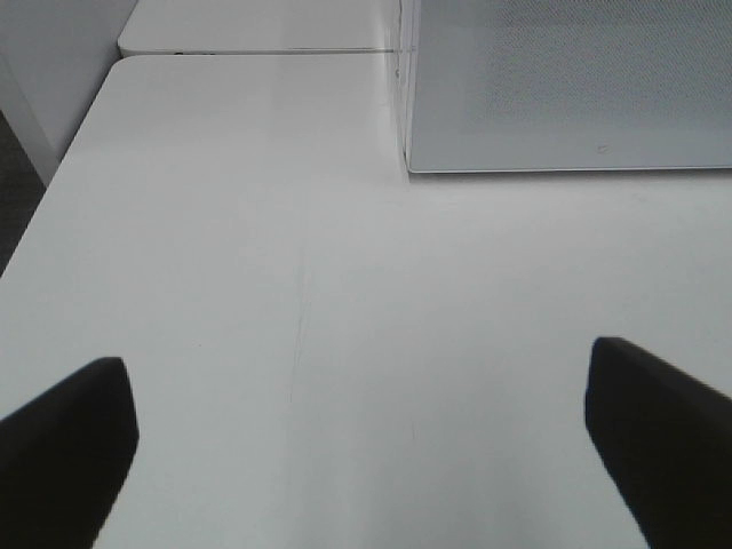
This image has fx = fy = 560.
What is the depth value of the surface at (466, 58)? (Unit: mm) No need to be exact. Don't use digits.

four hundred fifty-three millimetres

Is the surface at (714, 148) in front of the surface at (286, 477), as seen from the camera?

nope

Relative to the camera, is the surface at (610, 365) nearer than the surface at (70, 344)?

yep

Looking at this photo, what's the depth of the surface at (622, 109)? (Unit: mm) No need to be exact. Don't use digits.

four hundred ninety-seven millimetres

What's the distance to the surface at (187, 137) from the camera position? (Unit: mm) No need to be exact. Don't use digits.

six hundred eighteen millimetres

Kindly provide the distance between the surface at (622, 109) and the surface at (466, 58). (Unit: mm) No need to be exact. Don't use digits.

one hundred fifty-four millimetres

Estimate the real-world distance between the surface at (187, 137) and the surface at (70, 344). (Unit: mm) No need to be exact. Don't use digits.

two hundred sixty-nine millimetres

